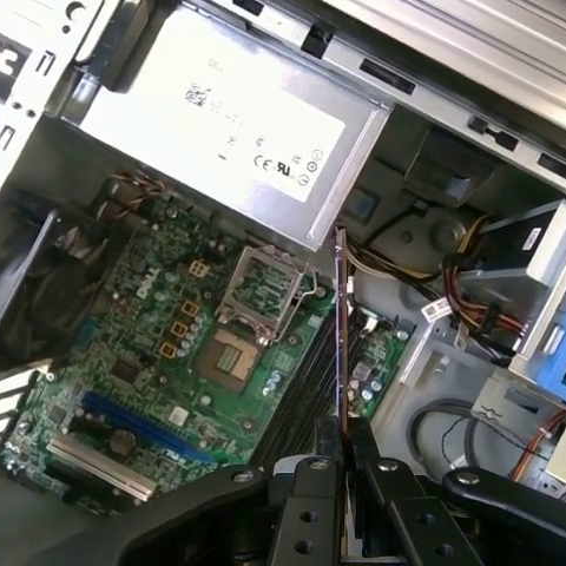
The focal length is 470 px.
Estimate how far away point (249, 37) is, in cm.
22.0
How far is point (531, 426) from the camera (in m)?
0.321
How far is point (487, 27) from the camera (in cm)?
20.8
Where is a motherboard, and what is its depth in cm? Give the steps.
Location: (204, 327)
Opposite edges: (92, 511), (267, 246)
Size in the image = sqrt((267 - 92)^2 + (511 - 246)^2) = 318 px
Real size ≈ 25.1 cm
Distance from the camera = focal length * real size / size in the image = 470 * 25.1 / 318 = 37.1 cm
